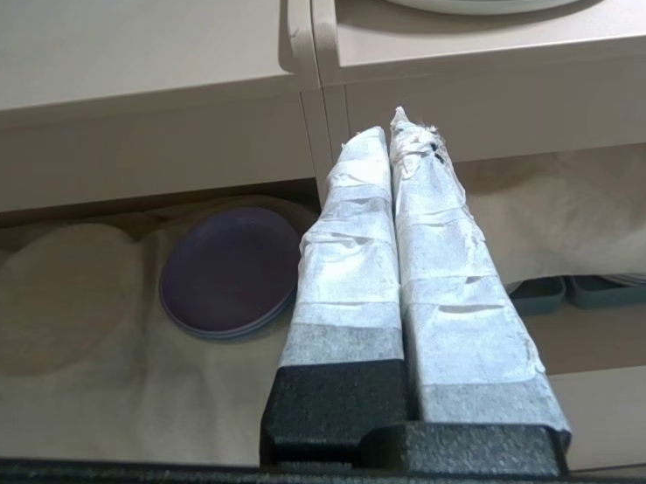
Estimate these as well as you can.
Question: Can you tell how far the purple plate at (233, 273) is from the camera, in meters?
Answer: 0.752 metres

